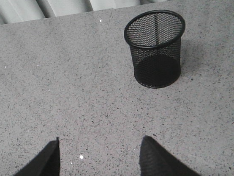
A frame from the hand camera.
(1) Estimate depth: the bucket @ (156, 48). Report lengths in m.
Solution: The depth is 0.286 m.
